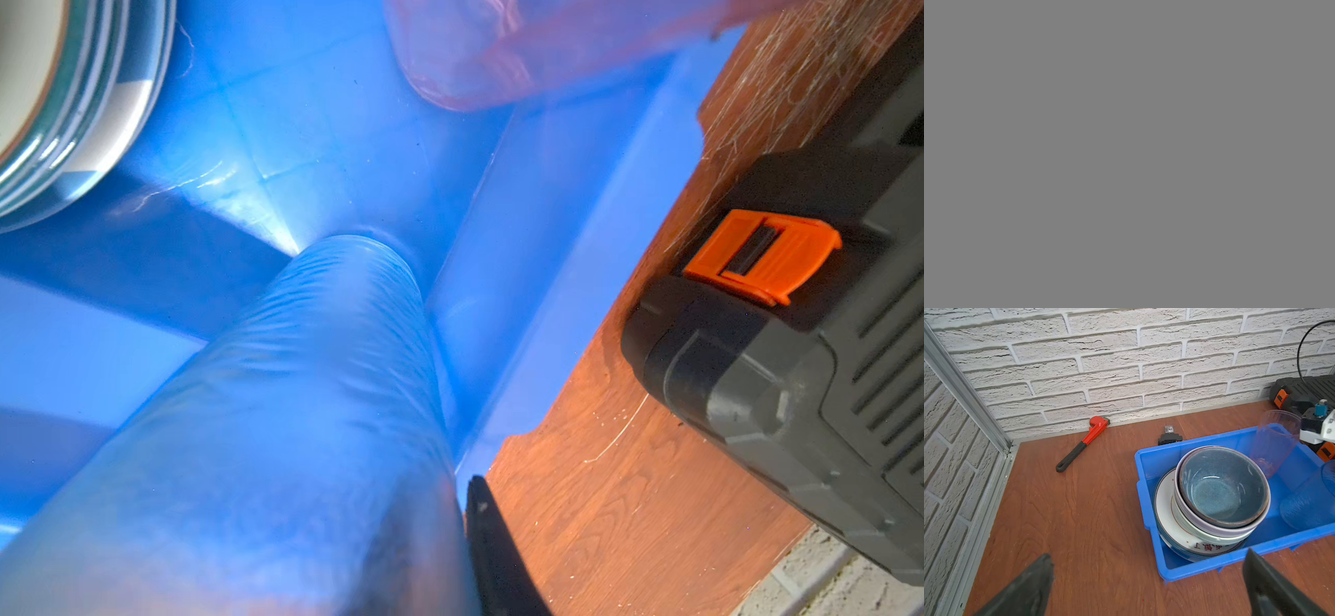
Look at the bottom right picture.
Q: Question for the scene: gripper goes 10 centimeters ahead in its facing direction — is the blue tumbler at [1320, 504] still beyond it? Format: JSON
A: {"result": true}
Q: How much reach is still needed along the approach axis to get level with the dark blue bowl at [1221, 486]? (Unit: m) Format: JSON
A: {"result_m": 0.246}
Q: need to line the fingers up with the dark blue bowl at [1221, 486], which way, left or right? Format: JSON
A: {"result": "right"}
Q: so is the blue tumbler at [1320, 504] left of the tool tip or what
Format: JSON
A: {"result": false}
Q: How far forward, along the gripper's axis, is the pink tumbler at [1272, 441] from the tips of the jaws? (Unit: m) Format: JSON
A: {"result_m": 0.301}
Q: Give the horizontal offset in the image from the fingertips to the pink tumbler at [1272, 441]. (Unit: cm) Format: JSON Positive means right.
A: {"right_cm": 25.9}
